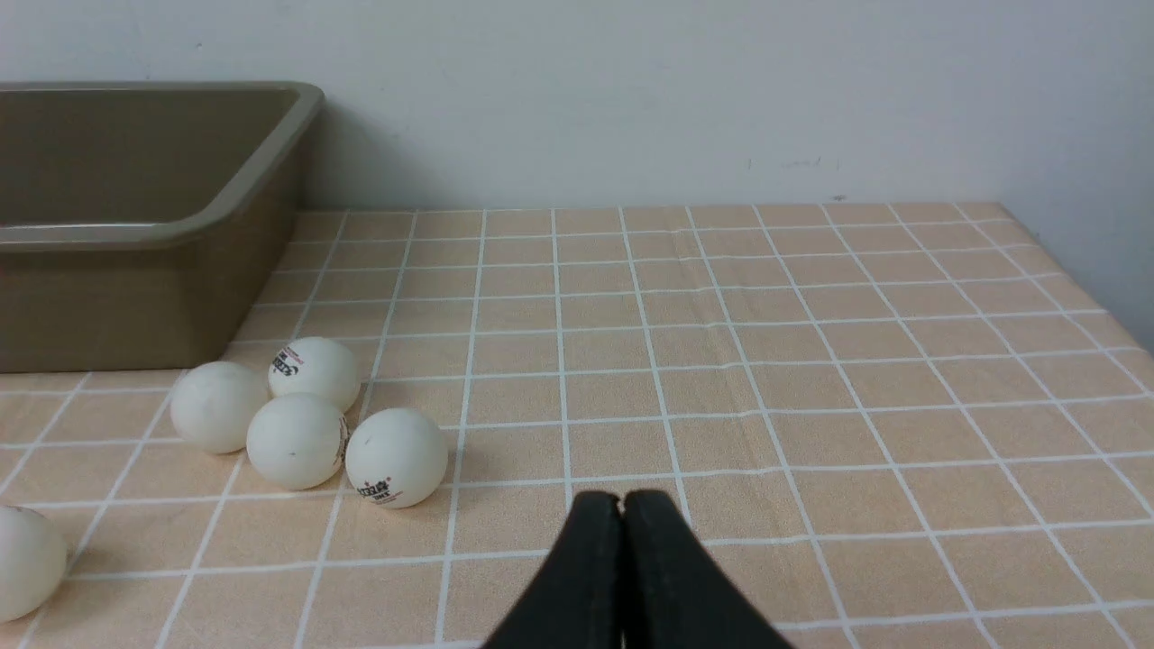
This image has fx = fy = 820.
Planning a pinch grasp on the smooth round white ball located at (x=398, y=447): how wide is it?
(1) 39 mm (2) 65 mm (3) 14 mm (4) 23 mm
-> 1
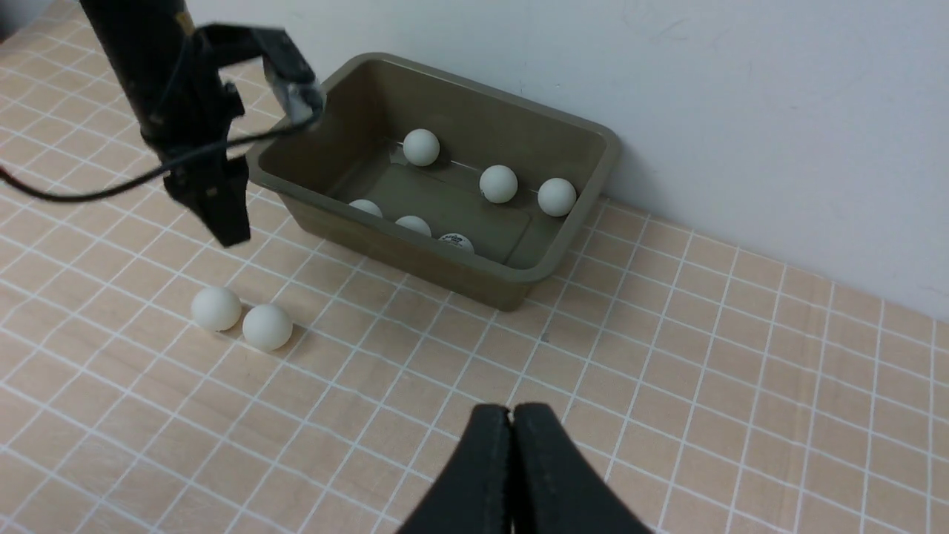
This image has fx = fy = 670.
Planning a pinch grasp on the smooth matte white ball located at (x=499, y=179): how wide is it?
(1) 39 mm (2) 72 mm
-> 1
